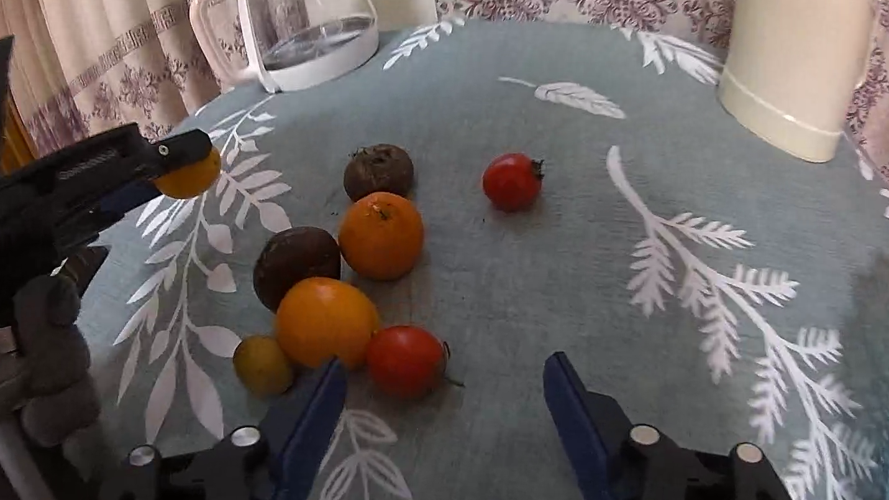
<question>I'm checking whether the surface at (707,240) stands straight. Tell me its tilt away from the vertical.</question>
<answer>90°</answer>
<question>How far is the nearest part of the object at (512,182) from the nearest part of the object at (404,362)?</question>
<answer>0.082 m</answer>
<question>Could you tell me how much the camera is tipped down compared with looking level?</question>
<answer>48°</answer>
